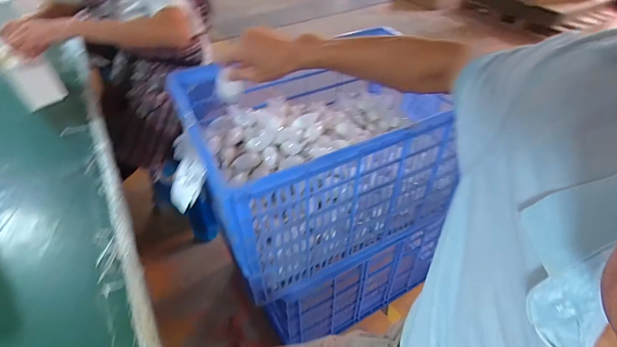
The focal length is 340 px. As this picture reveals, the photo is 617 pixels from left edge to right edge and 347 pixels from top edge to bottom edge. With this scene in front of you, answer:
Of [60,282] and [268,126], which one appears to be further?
[268,126]

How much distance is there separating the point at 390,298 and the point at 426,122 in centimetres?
79.2

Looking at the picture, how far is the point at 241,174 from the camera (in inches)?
30.80

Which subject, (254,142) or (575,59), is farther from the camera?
(254,142)

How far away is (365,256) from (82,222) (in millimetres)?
681

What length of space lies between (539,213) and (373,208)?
63.2 cm

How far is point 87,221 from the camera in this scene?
592 mm

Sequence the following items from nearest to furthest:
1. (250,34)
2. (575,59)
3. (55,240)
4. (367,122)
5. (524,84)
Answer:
(575,59) < (524,84) < (250,34) < (55,240) < (367,122)

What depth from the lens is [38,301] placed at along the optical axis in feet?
1.611

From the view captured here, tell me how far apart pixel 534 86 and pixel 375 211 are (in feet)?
1.993

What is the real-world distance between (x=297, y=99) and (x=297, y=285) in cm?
55.9

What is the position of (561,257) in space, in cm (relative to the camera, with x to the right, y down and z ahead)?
(14.1, 4.7, 19.0)

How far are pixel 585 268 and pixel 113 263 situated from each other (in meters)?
0.570

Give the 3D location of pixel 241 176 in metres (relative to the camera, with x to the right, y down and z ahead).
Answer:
(-0.154, 0.008, 0.780)

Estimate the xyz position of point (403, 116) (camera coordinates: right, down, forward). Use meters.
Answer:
(0.293, -0.175, 1.052)

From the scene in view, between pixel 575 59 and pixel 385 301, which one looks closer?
pixel 575 59

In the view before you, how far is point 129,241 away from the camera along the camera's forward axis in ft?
1.804

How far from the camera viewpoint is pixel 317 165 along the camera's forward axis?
0.618m

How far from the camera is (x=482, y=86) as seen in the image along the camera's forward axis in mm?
350

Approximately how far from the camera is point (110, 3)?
36.51 inches

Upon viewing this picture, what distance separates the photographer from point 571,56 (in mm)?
239

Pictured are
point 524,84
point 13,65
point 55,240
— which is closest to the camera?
point 524,84

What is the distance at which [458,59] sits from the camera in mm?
466
